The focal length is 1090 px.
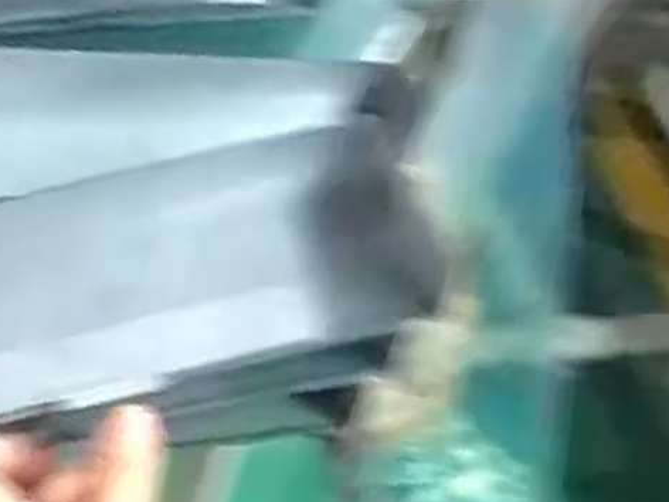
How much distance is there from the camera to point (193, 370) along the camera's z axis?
0.371 m

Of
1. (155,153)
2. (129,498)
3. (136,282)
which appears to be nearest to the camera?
(129,498)

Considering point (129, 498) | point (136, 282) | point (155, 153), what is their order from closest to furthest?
point (129, 498) → point (136, 282) → point (155, 153)

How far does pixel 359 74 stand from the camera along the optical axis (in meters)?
0.524

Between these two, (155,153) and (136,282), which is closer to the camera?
(136,282)

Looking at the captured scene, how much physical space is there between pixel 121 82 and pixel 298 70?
0.274 feet

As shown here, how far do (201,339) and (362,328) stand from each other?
5.5 cm

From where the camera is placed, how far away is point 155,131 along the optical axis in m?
0.506

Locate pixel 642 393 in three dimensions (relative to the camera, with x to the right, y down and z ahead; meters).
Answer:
(0.353, 0.167, 1.456)

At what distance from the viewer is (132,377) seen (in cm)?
36.4

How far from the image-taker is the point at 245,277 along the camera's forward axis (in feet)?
1.301

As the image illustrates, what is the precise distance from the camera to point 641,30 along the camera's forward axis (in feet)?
5.802

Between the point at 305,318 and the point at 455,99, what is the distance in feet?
4.685

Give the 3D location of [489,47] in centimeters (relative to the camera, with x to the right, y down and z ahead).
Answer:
(22.7, -31.7, 177.2)

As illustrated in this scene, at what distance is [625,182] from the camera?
1.736 meters

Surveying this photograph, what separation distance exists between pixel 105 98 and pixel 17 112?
4.2cm

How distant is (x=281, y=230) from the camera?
0.404 meters

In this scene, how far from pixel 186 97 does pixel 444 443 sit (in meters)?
0.188

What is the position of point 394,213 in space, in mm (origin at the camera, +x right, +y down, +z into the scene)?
(19, -14, 410)

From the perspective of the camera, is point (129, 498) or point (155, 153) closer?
point (129, 498)

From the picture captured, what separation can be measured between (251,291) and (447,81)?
140.6cm

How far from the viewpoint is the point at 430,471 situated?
447mm
